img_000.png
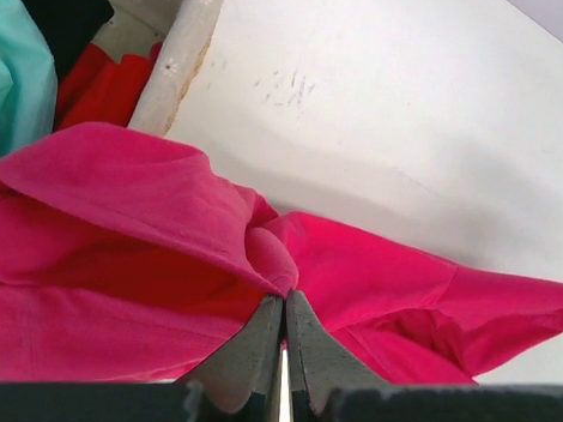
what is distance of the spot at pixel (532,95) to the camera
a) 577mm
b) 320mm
a)
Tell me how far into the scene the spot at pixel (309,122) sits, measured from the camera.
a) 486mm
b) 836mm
a)
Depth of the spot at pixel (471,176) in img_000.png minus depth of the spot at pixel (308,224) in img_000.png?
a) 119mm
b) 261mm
a)
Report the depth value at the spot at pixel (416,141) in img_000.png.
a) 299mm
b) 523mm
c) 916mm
b)
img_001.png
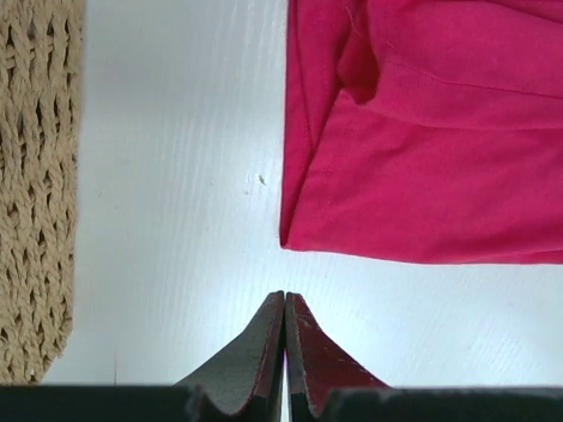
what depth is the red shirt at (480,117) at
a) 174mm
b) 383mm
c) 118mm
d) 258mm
d)
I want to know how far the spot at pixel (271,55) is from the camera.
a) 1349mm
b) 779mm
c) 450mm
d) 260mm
d)
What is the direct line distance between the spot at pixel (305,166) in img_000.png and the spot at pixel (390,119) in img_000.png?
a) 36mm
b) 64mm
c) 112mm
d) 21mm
c)
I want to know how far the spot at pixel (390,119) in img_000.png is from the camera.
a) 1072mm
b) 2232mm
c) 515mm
c)
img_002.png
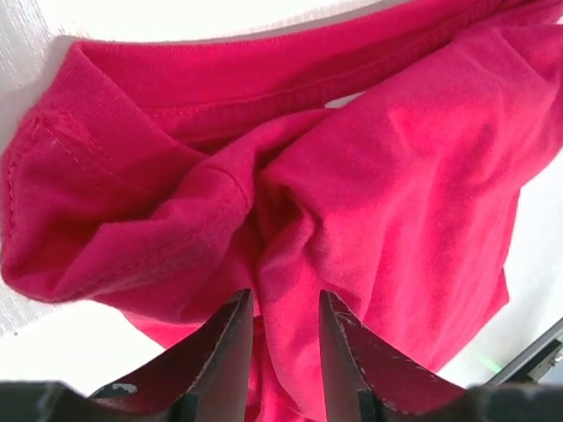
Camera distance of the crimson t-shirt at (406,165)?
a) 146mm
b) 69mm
a)
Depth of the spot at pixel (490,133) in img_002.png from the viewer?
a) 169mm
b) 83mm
a)
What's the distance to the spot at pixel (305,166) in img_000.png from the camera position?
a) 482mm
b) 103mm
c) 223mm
a)
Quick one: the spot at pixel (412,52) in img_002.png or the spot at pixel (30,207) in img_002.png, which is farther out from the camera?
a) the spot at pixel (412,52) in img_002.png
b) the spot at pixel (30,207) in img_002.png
a)
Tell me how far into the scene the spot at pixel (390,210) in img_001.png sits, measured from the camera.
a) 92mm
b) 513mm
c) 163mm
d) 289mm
d)
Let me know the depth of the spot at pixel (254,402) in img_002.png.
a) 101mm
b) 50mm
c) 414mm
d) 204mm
d)
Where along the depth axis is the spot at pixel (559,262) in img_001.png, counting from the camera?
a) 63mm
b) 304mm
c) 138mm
b)
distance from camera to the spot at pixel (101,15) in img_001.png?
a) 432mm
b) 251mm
b)
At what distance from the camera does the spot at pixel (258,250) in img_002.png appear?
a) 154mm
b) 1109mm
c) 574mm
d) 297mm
a)
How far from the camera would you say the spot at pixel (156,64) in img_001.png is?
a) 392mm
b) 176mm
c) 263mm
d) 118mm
c)
